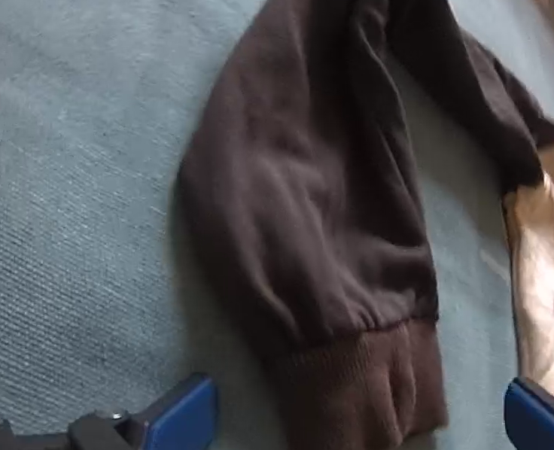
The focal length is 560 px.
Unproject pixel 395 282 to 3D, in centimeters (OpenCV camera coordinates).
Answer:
(4.3, 2.1, 20.0)

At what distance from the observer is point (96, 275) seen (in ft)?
0.48

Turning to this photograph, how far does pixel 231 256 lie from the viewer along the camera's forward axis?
16.5 cm

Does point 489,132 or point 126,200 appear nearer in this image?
point 126,200

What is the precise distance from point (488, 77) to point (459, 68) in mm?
45

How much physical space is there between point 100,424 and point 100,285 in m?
0.06

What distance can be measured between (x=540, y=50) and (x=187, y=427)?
58.3 centimetres

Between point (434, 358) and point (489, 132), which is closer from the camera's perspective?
point (434, 358)

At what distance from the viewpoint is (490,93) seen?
303 millimetres

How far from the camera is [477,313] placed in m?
0.26

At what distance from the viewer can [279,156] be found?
19.4cm

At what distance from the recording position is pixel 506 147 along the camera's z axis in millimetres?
309

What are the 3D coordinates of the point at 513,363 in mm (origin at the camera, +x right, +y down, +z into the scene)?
(123, 73, 269)

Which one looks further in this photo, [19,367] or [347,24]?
[347,24]

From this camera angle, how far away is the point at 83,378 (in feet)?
0.44

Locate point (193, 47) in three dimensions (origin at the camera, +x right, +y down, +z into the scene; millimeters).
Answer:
(-33, -67, 204)

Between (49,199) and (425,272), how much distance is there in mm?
136

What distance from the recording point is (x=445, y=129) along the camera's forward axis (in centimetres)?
30.0

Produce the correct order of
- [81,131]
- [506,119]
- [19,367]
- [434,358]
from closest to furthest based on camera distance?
1. [19,367]
2. [81,131]
3. [434,358]
4. [506,119]

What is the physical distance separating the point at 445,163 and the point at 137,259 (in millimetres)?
188

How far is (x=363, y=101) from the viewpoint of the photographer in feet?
0.74

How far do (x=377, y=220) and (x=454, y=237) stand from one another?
7.4 cm

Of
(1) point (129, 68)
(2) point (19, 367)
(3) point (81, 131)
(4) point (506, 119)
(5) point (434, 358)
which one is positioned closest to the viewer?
(2) point (19, 367)
